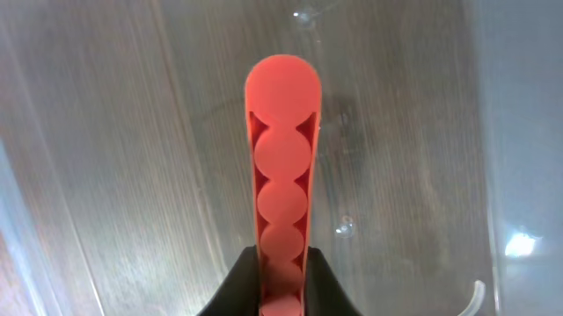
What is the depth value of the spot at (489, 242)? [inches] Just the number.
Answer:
6.5
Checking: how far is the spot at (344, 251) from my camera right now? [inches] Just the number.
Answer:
6.8
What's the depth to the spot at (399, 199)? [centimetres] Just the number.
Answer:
16.7
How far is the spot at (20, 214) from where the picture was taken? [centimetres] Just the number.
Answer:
19.0
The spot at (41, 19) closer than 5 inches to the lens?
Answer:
no
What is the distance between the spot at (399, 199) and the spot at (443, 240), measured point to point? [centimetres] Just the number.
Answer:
3.6
